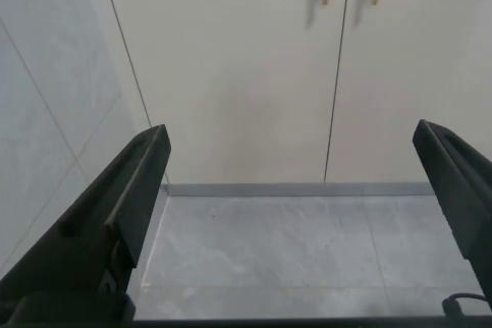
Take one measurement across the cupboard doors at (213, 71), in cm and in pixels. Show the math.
Actual span ≈ 36.5 cm
Opposite edges: (137, 71), (335, 71)
Span in pixels = 335 - 137 = 198 px
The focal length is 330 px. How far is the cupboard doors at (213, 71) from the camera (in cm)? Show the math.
Depth = focal length × actual span / span in pixels = 330 × 36.5 / 198 = 60.8 cm
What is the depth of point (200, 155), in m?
0.751
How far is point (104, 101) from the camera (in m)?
0.586
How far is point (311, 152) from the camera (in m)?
0.744
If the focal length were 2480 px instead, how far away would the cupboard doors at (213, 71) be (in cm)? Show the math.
Depth = focal length × actual span / span in pixels = 2480 × 36.5 / 198 = 457.2 cm
